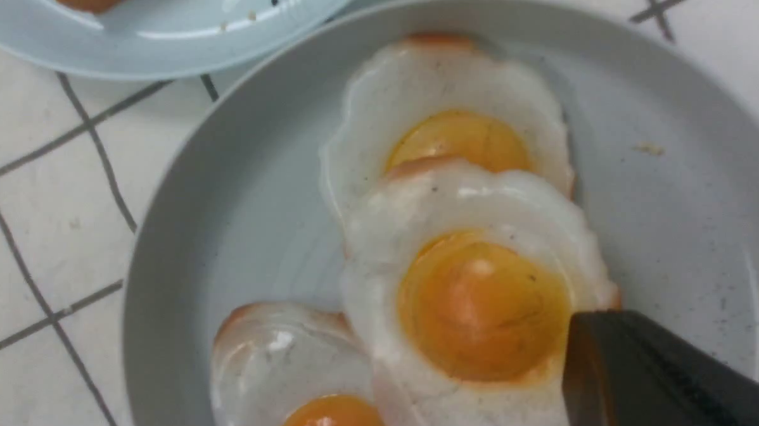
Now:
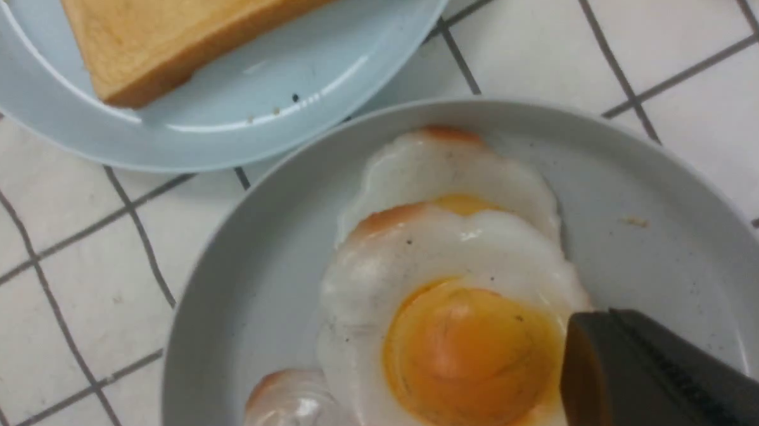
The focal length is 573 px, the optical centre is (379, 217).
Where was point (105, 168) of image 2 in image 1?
[60, 78]
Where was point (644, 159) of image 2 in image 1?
[664, 72]
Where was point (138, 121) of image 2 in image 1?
[100, 27]
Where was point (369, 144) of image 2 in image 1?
[354, 51]
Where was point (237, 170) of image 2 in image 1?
[205, 80]
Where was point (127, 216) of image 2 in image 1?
[85, 134]
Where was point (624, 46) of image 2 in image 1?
out of view
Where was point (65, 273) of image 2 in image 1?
[17, 195]
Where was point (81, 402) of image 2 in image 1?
[36, 335]
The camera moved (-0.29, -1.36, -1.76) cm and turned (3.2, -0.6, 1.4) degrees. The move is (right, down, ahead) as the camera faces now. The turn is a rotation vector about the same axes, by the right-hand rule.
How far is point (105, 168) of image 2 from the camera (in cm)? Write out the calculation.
Match in image 1: (60, 78)
Lens distortion: small
With the camera's turn undone = (60, 78) rotated by (-3.2, 0.6, -1.4) degrees = (69, 120)
Disparity in y = 120 - 168 = -48 px
Pixels from centre = 120 - 217 = -97 px
Depth = (focal length × move down - pixels from centre × move ahead) / disparity = (573 × (-1.36) - (-97) × (-1.76)) / (-48) = (-779.28 - 170.72) / (-48) = -950 / (-48) = 19.8 cm
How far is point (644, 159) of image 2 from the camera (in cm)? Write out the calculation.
Match in image 1: (664, 72)
Lens distortion: small
With the camera's turn undone = (664, 72) rotated by (-3.2, 0.6, -1.4) degrees = (665, 98)
Disparity in y = 98 - 159 = -61 px
Pixels from centre = 98 - 217 = -119 px
Depth = (focal length × move down - pixels from centre × move ahead) / disparity = (573 × (-1.36) - (-119) × (-1.76)) / (-61) = (-779.28 - 209.44) / (-61) = -988.72 / (-61) = 16.2 cm
